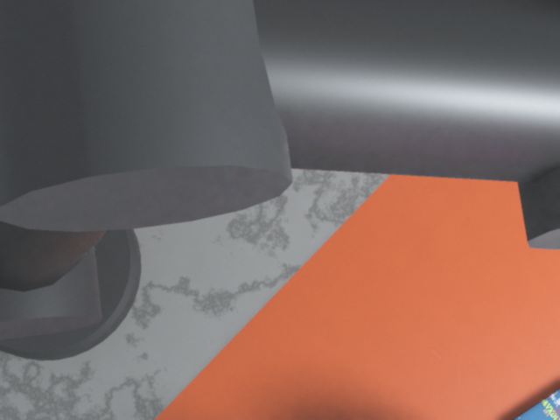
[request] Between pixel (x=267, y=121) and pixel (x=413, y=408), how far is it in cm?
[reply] 51.7 centimeters.
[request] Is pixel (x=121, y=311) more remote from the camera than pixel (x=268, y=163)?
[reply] Yep.
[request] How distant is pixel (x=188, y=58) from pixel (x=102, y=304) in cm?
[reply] 49.8 centimeters.
